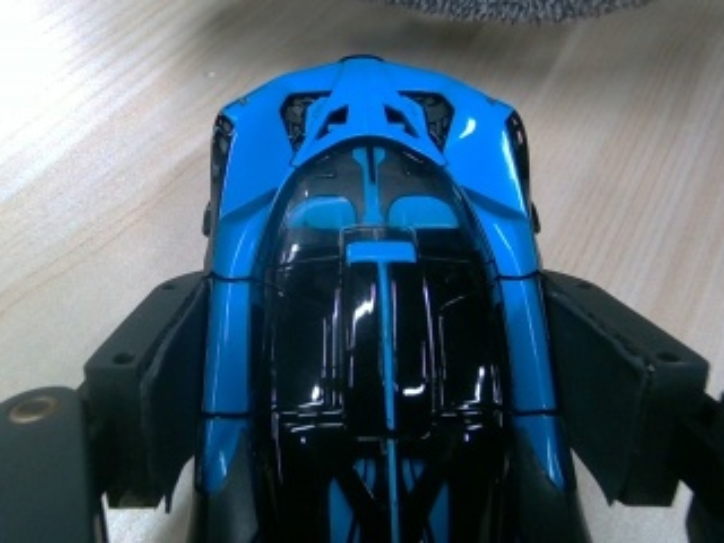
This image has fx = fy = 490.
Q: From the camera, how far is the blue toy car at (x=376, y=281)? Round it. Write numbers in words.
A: eight centimetres
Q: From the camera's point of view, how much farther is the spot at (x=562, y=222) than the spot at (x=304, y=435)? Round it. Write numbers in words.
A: seven centimetres
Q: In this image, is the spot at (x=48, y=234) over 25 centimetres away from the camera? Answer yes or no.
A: no
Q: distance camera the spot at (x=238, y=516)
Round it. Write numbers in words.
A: seven centimetres
